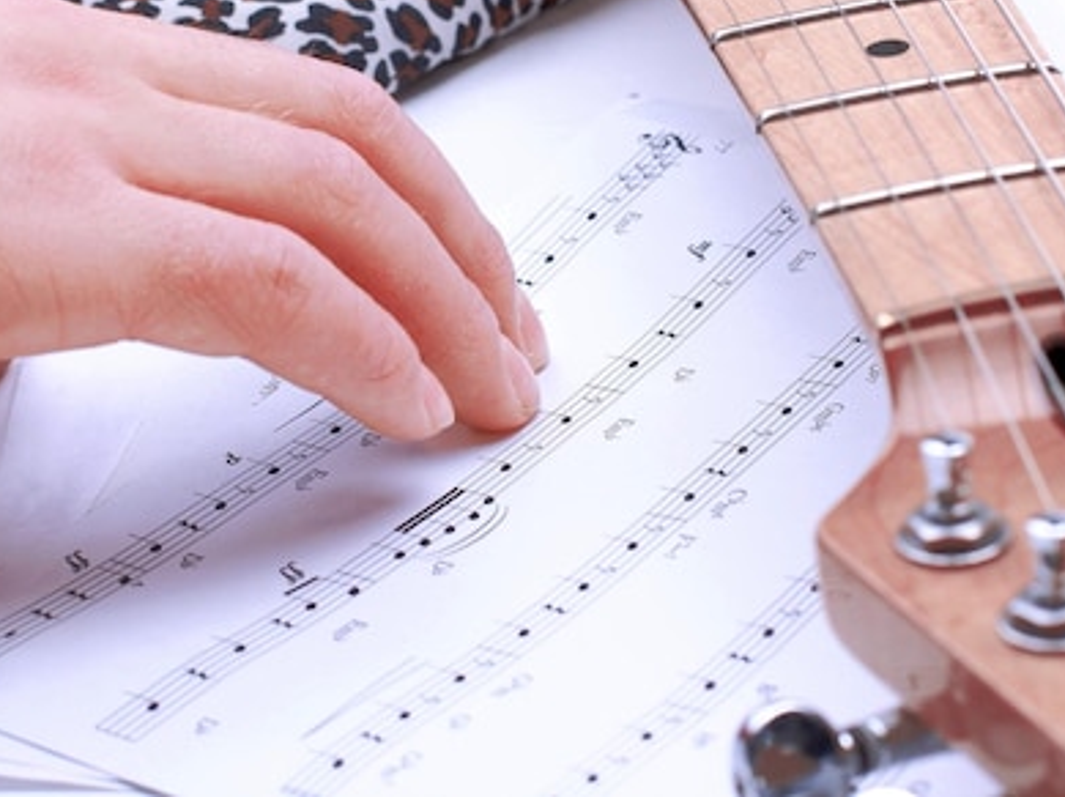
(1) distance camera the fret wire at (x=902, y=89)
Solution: 58.8 centimeters
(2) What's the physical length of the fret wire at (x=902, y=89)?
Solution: 4.5 centimeters
